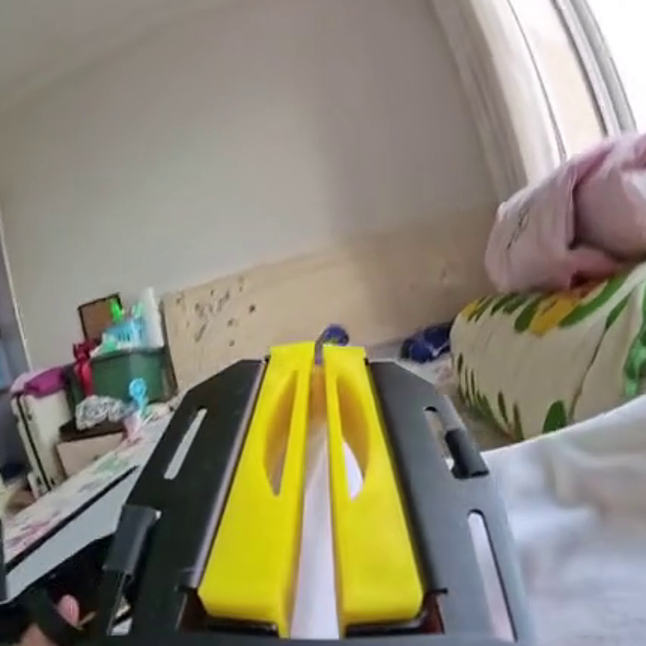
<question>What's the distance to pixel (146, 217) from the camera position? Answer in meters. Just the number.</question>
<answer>3.27</answer>
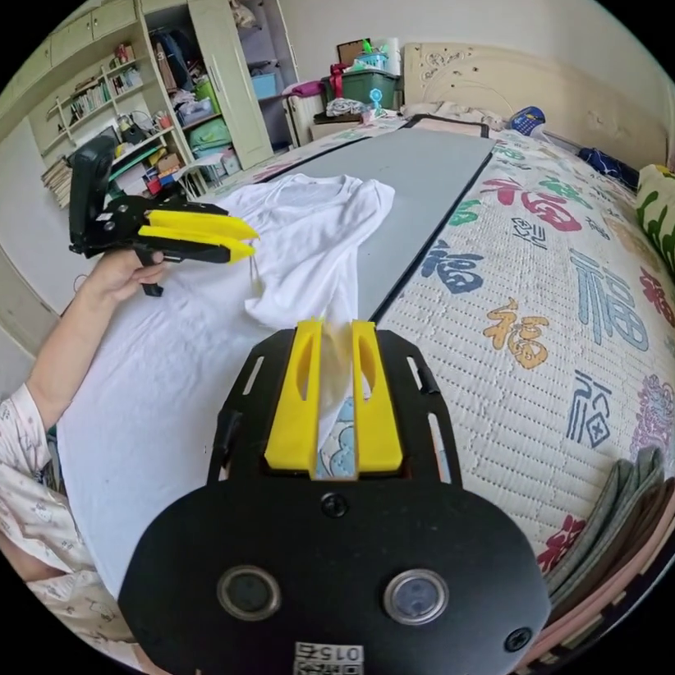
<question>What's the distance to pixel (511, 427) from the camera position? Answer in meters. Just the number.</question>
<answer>0.19</answer>
